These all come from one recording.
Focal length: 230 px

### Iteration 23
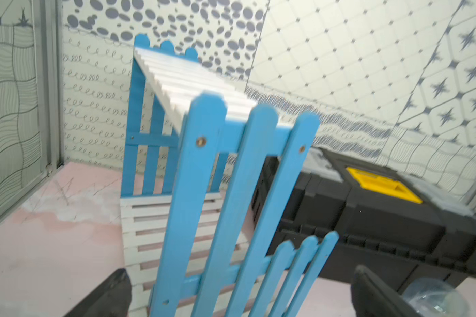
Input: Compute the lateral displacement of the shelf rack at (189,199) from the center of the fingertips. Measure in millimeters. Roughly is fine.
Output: left 32

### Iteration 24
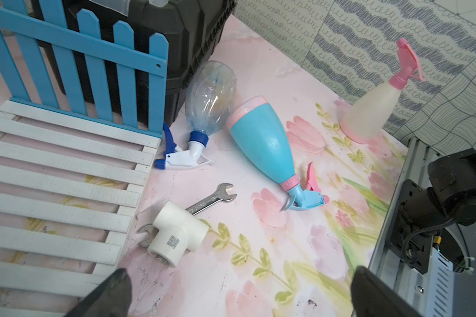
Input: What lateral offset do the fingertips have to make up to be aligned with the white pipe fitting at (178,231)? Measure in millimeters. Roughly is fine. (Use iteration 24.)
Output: left 74

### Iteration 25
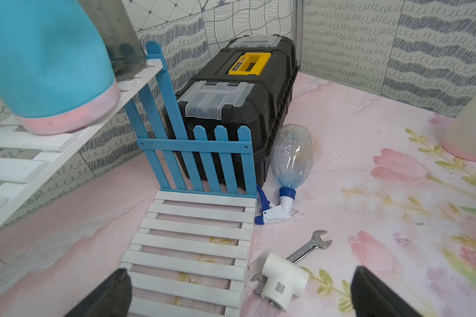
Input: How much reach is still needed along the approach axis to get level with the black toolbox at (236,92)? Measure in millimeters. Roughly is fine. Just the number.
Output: 354
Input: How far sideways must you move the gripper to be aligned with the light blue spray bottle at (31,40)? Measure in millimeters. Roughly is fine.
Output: left 148
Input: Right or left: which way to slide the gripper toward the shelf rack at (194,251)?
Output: left
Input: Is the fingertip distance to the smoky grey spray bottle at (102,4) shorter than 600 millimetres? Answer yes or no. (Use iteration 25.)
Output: Yes

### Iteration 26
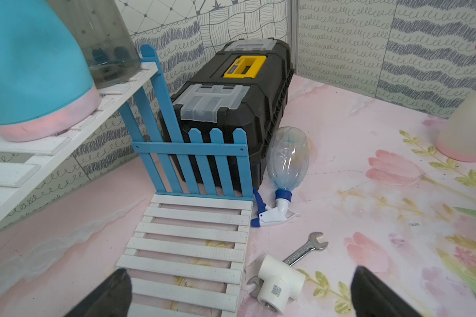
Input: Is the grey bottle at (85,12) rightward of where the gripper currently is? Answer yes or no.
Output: No
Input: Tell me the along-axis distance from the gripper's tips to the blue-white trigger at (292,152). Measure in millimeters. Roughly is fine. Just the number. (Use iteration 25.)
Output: 332

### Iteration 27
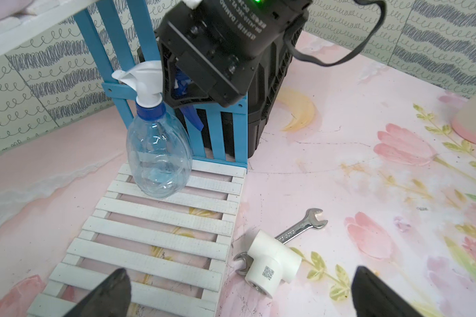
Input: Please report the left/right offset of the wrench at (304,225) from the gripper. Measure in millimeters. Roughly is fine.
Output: right 93
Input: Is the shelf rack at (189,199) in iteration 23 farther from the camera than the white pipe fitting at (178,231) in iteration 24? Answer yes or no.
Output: No
